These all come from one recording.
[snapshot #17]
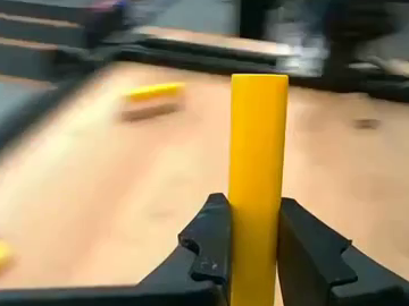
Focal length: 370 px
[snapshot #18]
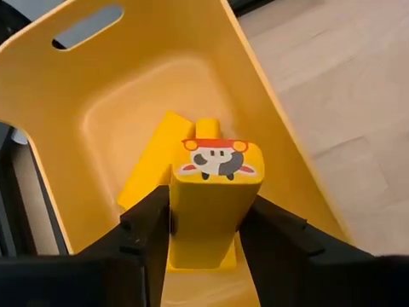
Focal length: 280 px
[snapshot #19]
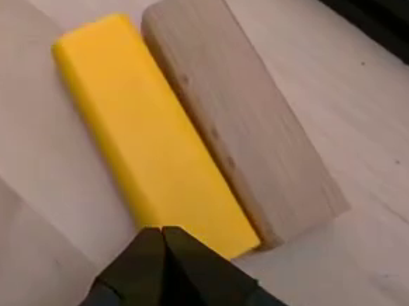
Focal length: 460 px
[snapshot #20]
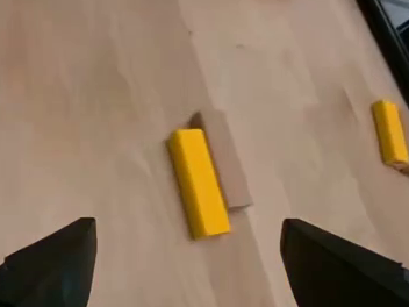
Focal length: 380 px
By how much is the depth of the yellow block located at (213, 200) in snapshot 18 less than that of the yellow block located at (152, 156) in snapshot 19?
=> 4.0 cm
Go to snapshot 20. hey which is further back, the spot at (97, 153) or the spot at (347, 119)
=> The spot at (347, 119)
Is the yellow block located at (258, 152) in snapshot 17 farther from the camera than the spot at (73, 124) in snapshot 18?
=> No
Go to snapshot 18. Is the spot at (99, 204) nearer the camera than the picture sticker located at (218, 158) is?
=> No
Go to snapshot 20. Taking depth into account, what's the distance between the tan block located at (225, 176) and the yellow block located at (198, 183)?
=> About 2.6 cm
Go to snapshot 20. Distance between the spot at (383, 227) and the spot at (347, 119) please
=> About 11.3 cm
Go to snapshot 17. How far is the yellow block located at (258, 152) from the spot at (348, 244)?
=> About 3.6 cm
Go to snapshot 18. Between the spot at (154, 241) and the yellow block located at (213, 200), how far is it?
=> About 2.0 cm
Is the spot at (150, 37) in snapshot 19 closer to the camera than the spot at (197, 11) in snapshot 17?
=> Yes
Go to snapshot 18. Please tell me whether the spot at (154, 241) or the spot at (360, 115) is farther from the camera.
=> The spot at (360, 115)
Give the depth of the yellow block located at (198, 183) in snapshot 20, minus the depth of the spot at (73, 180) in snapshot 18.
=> 7.8 cm
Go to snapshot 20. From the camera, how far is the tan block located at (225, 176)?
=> About 27.0 cm
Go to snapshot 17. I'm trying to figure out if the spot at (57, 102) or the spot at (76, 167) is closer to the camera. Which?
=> The spot at (76, 167)
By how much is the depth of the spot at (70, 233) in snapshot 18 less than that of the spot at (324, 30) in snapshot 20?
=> 30.3 cm
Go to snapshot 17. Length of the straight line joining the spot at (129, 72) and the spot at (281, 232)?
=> About 55.0 cm
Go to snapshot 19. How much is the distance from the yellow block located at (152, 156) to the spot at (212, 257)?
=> About 4.1 cm
